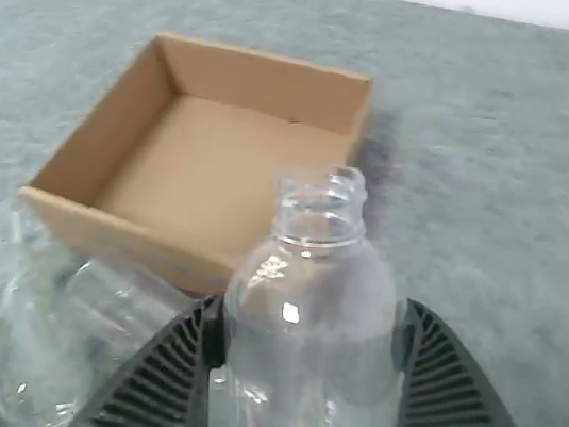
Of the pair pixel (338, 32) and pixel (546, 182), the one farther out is pixel (338, 32).
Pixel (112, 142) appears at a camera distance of 33.1cm.
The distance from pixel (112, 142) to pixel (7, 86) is 14.7cm.
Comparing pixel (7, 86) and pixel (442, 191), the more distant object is pixel (7, 86).
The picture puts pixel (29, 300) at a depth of 28.5cm.
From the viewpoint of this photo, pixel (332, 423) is 11.7cm away.
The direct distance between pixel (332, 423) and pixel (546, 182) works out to 26.1cm.
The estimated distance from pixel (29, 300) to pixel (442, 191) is 26.2cm.
